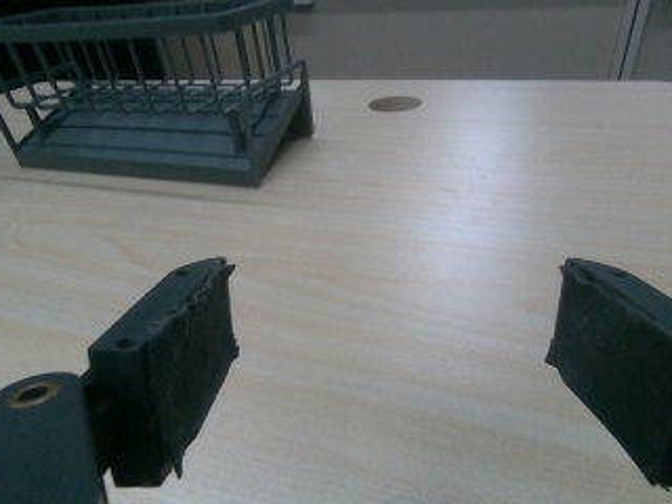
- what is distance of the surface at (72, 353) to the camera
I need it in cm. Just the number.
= 19.6
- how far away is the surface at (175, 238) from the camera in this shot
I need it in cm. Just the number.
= 26.7
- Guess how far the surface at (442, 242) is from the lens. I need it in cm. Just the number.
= 24.1
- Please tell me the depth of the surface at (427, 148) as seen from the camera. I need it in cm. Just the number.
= 34.5
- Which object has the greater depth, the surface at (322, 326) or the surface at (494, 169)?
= surface at (494, 169)
